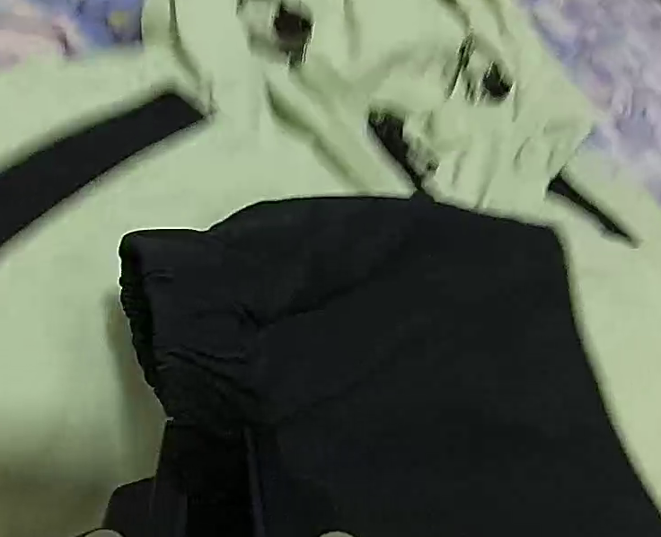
* **the spot at [13, 75] camera depth (meters):** 0.17
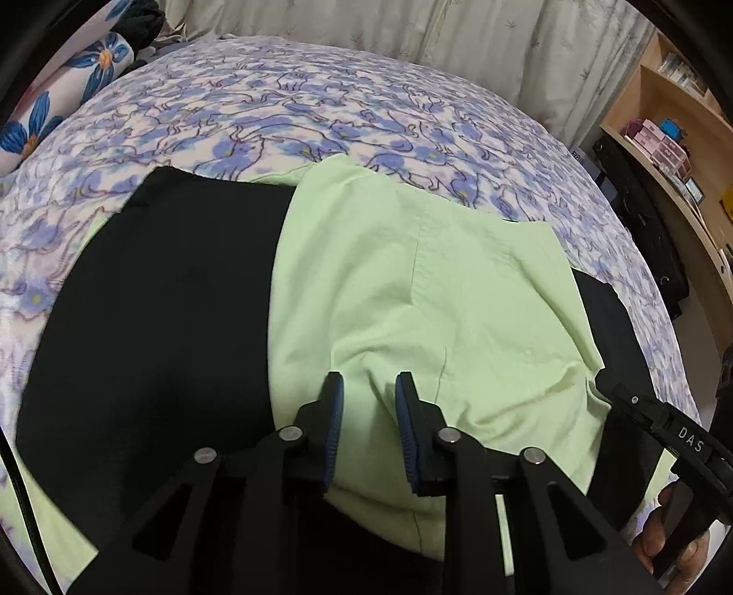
* **the spot at [504, 222] camera depth (meters):** 0.23
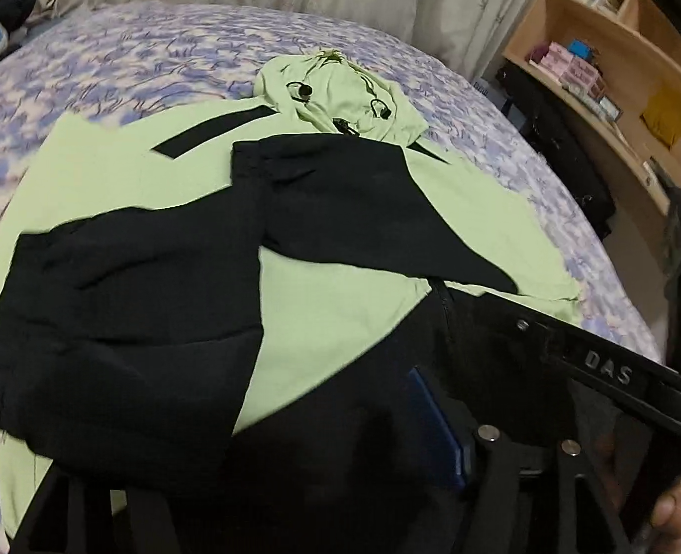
* **the spot at [342, 296] camera depth (meters):** 0.18
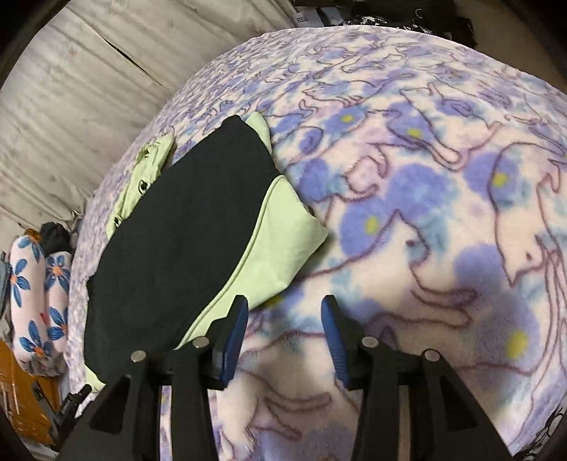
* **the spot at [461, 216] camera depth (meters):** 0.09
